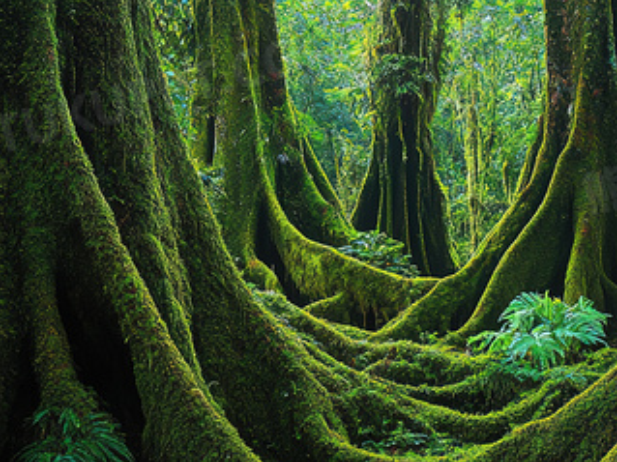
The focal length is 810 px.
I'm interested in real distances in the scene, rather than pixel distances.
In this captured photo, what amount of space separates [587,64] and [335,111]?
15.4 m

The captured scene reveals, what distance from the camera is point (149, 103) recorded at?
241 inches

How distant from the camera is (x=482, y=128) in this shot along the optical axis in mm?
24433

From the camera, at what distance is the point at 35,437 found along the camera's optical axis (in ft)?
14.3

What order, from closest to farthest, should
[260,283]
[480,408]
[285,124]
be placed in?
[480,408] → [260,283] → [285,124]

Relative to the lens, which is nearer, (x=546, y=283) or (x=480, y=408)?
(x=480, y=408)

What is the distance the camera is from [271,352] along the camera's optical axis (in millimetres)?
5554

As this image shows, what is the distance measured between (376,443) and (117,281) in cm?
236

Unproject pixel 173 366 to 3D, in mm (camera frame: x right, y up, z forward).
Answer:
(-708, -735, 4486)

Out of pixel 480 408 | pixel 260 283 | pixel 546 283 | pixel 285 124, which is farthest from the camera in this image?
pixel 285 124

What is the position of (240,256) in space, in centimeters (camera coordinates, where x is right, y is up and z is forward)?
(-98, -40, 1262)

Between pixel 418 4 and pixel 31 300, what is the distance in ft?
41.2

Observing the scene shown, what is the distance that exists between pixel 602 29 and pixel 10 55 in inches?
312

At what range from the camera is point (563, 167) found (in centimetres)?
1003

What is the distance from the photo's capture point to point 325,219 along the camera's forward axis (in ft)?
44.3

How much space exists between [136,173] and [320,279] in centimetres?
687

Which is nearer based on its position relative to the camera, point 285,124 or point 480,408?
point 480,408

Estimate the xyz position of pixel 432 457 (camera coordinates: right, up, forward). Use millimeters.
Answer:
(852, -1559, 5416)

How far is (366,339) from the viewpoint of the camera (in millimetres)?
9515

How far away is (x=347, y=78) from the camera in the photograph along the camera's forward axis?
90.4ft

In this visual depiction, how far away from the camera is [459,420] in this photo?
621 cm

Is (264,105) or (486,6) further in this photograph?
(486,6)

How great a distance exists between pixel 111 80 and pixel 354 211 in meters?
10.8
